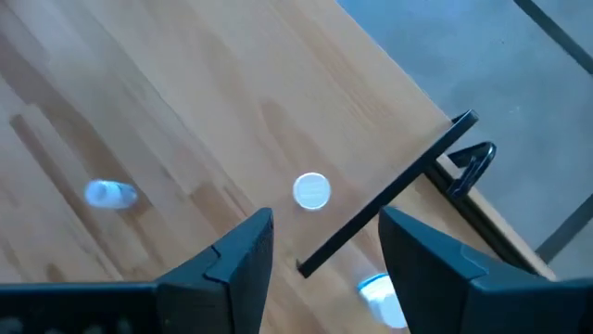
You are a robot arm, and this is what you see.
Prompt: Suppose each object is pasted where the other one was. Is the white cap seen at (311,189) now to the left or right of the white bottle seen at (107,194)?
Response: left

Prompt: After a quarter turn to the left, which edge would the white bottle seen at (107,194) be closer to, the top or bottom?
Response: bottom

